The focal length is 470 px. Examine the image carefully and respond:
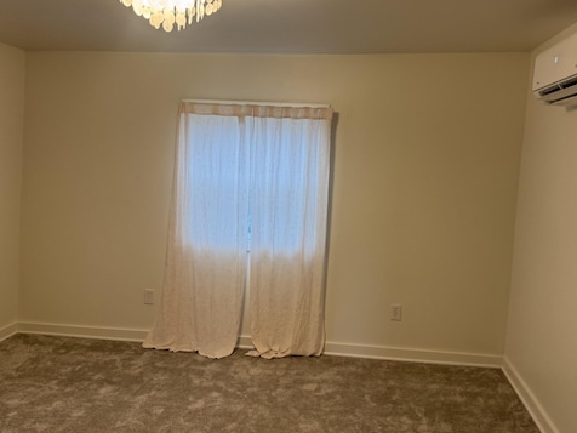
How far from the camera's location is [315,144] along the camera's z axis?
345 cm

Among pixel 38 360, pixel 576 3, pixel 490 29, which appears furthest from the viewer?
pixel 38 360

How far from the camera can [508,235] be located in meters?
3.43

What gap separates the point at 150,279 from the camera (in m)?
3.85

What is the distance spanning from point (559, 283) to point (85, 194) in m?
3.40

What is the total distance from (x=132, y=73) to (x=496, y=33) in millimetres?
2632

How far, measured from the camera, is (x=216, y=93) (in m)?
3.63

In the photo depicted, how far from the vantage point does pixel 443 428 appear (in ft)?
8.91

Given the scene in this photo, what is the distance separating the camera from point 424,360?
362cm

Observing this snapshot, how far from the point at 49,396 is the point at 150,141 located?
1882mm

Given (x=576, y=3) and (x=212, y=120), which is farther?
(x=212, y=120)

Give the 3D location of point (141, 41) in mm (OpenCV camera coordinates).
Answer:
(-1035, -1231, 3309)

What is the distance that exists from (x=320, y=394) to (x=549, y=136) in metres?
2.14

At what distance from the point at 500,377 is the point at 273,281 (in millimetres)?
1753

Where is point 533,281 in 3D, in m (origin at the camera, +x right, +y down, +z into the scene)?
(1.55, 0.41, 2.98)

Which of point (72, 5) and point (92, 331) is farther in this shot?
point (92, 331)

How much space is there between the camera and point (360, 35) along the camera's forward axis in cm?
291

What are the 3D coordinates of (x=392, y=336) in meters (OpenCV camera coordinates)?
(0.79, 0.91, 3.64)

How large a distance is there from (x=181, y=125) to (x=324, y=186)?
116 centimetres

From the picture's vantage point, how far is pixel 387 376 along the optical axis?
3.35 metres

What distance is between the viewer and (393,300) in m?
3.61

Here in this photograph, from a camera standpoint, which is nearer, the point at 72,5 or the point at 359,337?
the point at 72,5

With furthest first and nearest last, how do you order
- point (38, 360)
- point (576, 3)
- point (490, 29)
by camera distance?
point (38, 360)
point (490, 29)
point (576, 3)
